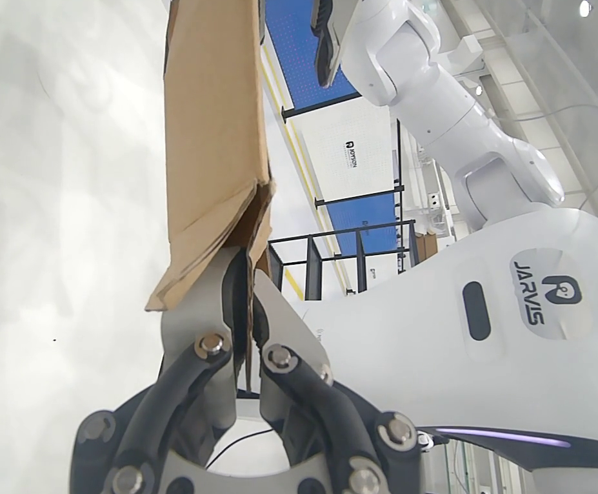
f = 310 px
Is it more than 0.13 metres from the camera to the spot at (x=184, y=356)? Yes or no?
no
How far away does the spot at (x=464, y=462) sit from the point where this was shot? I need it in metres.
4.19 metres
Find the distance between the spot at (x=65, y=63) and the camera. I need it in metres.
0.31 metres
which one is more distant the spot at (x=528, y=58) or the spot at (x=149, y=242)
the spot at (x=528, y=58)
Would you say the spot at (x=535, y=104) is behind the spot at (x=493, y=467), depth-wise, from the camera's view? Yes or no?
yes
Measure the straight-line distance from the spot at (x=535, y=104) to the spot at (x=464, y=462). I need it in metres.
5.02 metres
